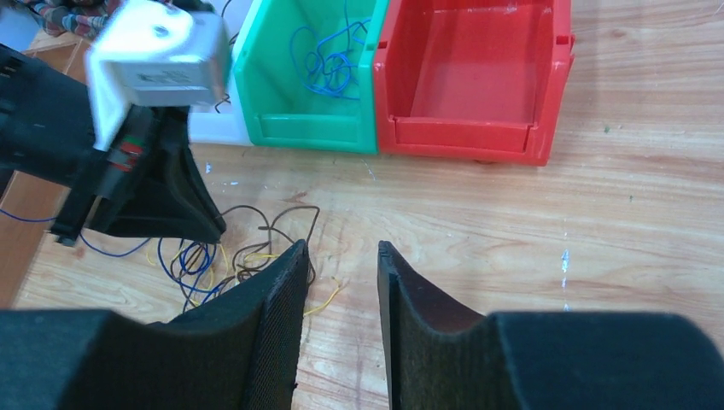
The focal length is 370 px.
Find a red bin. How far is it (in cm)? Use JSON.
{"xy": [474, 57], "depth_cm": 32.1}
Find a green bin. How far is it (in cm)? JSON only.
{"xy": [294, 119], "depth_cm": 30.3}
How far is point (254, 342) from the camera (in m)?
0.075
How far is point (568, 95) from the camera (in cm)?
28.4
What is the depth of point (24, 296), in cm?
39.7
